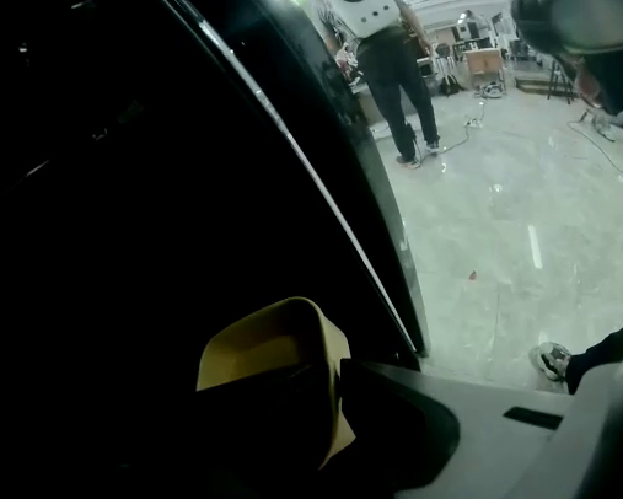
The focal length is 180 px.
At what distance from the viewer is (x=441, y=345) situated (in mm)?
550

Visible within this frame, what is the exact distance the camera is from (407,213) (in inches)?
43.26

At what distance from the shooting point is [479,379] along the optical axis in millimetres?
398

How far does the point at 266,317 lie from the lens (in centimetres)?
15.8

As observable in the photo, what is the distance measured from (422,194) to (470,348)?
1.001 m

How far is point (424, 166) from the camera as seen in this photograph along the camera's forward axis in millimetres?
1332

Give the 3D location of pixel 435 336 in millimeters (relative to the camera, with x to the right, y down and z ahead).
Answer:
(486, 333, 587)

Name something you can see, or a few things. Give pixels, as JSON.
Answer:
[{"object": "yellow container", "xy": [267, 336]}]

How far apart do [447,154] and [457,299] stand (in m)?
1.337

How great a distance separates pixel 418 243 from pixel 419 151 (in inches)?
46.05

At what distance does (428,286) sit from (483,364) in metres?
0.398

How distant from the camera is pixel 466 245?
0.740 m

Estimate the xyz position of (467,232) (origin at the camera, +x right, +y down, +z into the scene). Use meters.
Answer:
(0.794, -0.108, 0.775)

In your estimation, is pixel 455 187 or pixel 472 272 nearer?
pixel 472 272

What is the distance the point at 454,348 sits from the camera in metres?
0.518

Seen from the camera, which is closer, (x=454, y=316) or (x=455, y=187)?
(x=454, y=316)

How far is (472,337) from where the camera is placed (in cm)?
50.0

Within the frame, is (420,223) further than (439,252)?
Yes
